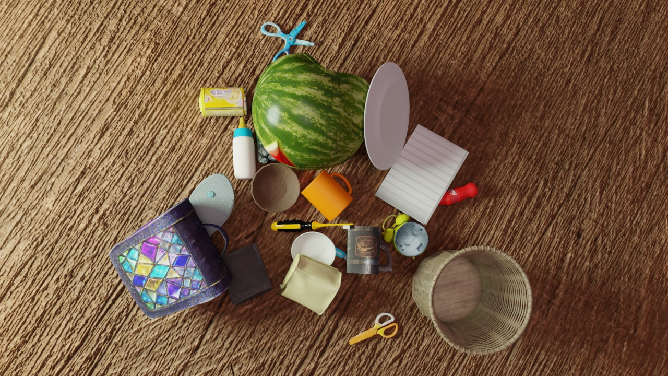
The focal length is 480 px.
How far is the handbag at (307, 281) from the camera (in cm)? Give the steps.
Edge pixels: (287, 271), (335, 295)
Physical size across the view ≈ 12.4 cm
Size in the image = √((335 − 287)² + (295 − 271)²) = 54 px
Depth = focal length × physical size / size in the image = 480 × 12.4 / 54 = 110.2 cm
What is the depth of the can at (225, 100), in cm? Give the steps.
Edge pixels: (198, 102), (245, 101)
Physical size across the view ≈ 10.9 cm
Size in the image = √((245 − 198)² + (102 − 101)²) = 47 px
Depth = focal length × physical size / size in the image = 480 × 10.9 / 47 = 111.3 cm
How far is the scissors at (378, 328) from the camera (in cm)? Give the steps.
Edge pixels: (349, 340), (397, 331)
Physical size across the view ≈ 11.8 cm
Size in the image = √((397 − 349)² + (340 − 331)²) = 49 px
Depth = focal length × physical size / size in the image = 480 × 11.8 / 49 = 115.6 cm
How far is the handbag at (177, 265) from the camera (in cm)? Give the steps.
Edge pixels: (154, 219), (204, 302)
Physical size across the view ≈ 20.9 cm
Size in the image = √((204 − 154)² + (302 − 219)²) = 97 px
Depth = focal length × physical size / size in the image = 480 × 20.9 / 97 = 103.4 cm
